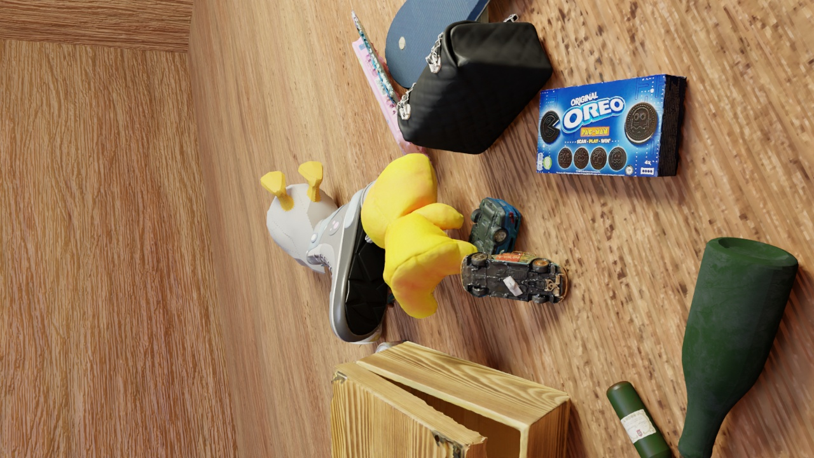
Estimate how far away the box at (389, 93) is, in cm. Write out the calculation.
Opposite edges: (351, 11), (419, 153)
Physical span across the line of sight ≈ 21.9 cm
Apparent span = √((419 − 351)² + (153 − 11)²) = 157 px
Focal length ≈ 580 px
Distance from the camera = focal length × physical span ÷ apparent span = 580 × 21.9 ÷ 157 = 80.9 cm
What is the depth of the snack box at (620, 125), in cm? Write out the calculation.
Opposite edges: (537, 125), (681, 125)
Physical span across the line of sight ≈ 12.8 cm
Apparent span = 681 − 537 = 144 px
Distance from the camera = focal length × physical span ÷ apparent span = 580 × 12.8 ÷ 144 = 51.6 cm
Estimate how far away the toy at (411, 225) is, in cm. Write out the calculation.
Opposite edges: (367, 190), (437, 308)
Physical span across the line of sight ≈ 16.4 cm
Apparent span = √((437 − 367)² + (308 − 190)²) = 137 px
Distance from the camera = focal length × physical span ÷ apparent span = 580 × 16.4 ÷ 137 = 69.4 cm
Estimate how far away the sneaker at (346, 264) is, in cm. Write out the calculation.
Opposite edges: (339, 207), (367, 342)
Physical span across the line of sight ≈ 20.9 cm
Apparent span = √((367 − 339)² + (342 − 207)²) = 138 px
Distance from the camera = focal length × physical span ÷ apparent span = 580 × 20.9 ÷ 138 = 87.8 cm
